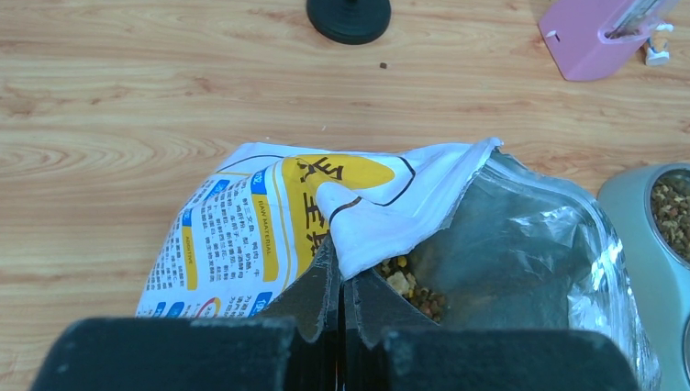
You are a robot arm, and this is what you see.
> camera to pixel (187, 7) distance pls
Somewhere near 48.5 centimeters.
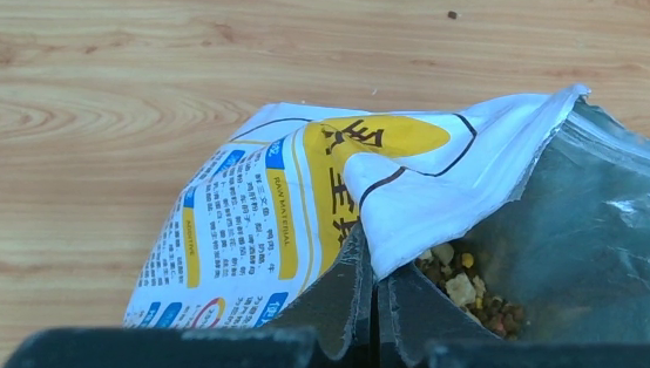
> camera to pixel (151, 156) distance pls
Somewhere near 42.6 centimeters.
